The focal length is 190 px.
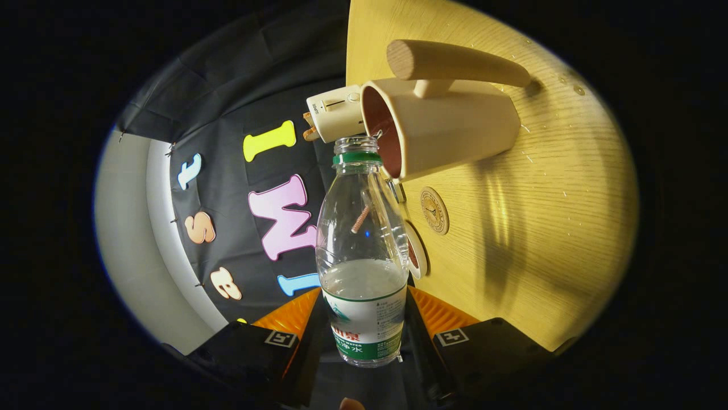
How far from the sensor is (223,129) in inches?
27.63

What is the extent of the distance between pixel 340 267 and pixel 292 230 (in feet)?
2.33

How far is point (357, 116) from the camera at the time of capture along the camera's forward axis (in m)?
0.40

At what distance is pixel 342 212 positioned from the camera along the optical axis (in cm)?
10.1

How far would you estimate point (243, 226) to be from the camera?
2.403 ft

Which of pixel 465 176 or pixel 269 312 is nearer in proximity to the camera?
pixel 465 176

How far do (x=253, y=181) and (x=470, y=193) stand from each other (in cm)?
84.4

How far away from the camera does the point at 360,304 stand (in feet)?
0.31

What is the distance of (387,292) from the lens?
0.10m

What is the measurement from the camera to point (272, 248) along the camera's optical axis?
0.74 meters

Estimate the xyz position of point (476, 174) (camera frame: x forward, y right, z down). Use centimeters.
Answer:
(20.6, 13.5, -5.5)

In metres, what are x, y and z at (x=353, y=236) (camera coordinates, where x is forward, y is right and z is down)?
(0.100, -0.009, 0.015)

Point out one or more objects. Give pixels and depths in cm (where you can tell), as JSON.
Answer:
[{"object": "cup", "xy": [449, 128]}, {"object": "round coaster", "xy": [434, 210], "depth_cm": 34.8}, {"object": "bottle", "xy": [364, 250], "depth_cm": 10.0}, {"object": "wooden table", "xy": [529, 228], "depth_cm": 13.9}, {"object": "pale small appliance", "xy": [335, 114], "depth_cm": 38.1}]

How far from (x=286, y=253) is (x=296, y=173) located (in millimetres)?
394

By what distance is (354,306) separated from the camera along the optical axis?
96 millimetres

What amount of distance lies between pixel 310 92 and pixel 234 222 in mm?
829

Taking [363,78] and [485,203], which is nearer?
[485,203]

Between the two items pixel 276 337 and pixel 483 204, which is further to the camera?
pixel 483 204
